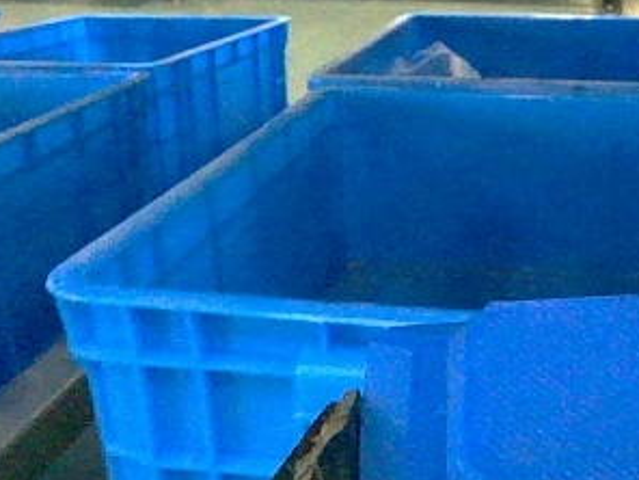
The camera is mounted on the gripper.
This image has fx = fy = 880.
Along the viewing direction, how far away is the empty blue bin located at [214, 318]?
34.9 centimetres
Along the viewing direction, how far away is pixel [206, 74]?
98.4 centimetres
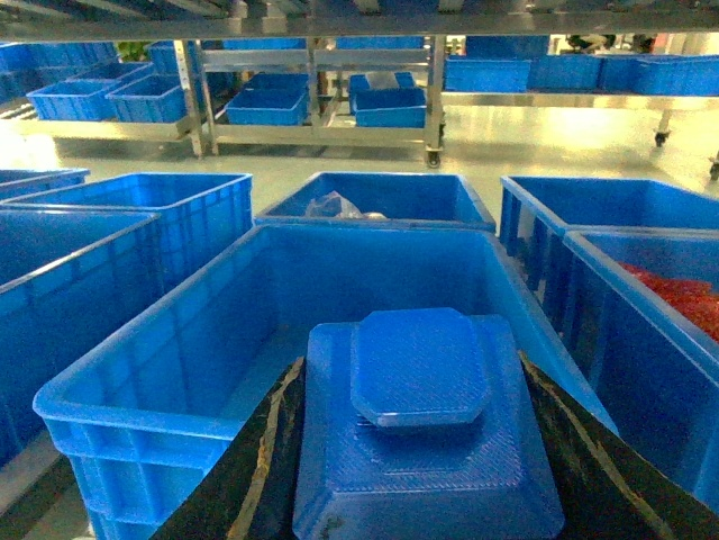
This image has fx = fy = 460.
Along the viewing direction, how far away is the empty blue bin located at [146, 381]?
34.9 centimetres
Along the viewing direction, how far away is pixel [417, 360]?
7.4 centimetres
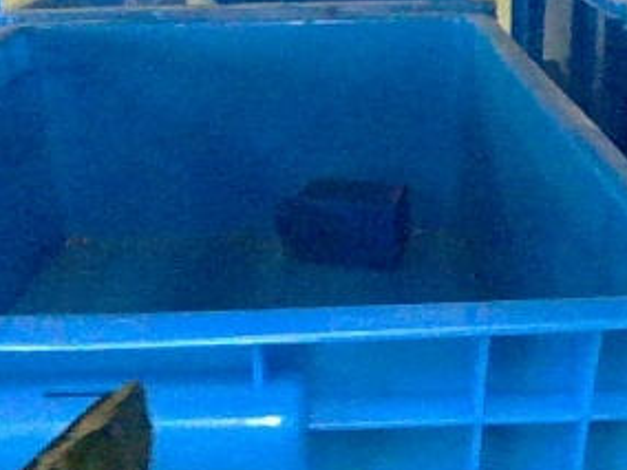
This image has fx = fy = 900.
Along the viewing direction, how far away is the large blue bin located at [175, 415]?
20.6 centimetres
Along the viewing direction, how far away is pixel [402, 190]?
59.9 centimetres
